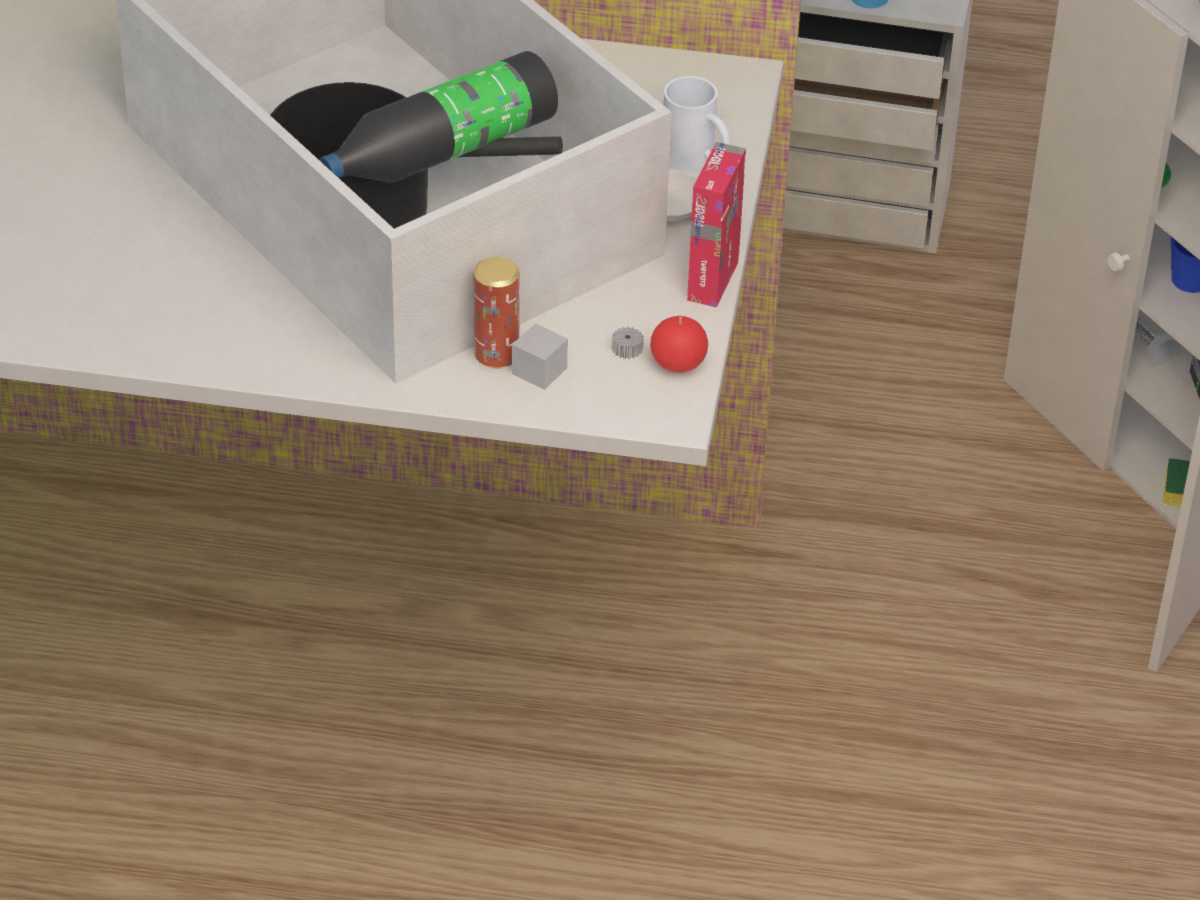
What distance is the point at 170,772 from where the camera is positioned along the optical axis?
4551 millimetres

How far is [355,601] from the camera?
15.750 feet

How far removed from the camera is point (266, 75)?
4.171 metres

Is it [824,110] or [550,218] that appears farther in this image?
[824,110]

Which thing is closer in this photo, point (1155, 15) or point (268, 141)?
point (268, 141)

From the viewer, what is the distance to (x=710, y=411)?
372.7cm

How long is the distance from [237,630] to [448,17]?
1102mm

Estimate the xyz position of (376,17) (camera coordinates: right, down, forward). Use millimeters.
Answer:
(-295, -572, 4238)

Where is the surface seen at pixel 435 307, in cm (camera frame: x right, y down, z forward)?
(-19.1, -16.5, 371.5)

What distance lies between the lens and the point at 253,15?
161.30 inches

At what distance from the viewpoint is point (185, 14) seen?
4.023 meters

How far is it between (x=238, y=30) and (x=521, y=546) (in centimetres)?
110.3

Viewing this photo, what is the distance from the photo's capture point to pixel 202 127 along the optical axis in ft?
12.796

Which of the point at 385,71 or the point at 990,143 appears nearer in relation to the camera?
the point at 385,71

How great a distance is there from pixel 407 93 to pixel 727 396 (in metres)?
0.839

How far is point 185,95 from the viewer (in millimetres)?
3902

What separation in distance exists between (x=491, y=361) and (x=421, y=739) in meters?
1.000

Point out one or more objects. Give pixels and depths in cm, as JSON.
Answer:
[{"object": "bottle", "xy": [448, 120], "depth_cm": 380.6}, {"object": "mug", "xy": [692, 122], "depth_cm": 399.1}]
